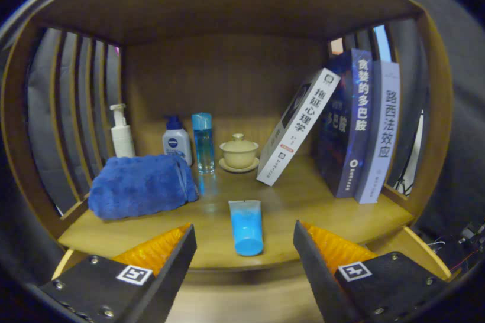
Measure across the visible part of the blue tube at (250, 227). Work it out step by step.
True size ≈ 3.2 cm
Edges: (232, 229), (262, 227)
Size in pixels = sqrt((262 - 232)^2 + (229 - 227)^2) = 30 px
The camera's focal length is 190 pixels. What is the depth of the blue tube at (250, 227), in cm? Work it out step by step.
Distance from the camera = focal length * true size / size in pixels = 190 * 3.2 / 30 = 20.3 cm
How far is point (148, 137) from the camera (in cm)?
44.1
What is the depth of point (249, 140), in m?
0.483
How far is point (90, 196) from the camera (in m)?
0.206
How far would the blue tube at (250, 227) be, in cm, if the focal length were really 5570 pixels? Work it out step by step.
Distance from the camera = focal length * true size / size in pixels = 5570 * 3.2 / 30 = 594.1 cm
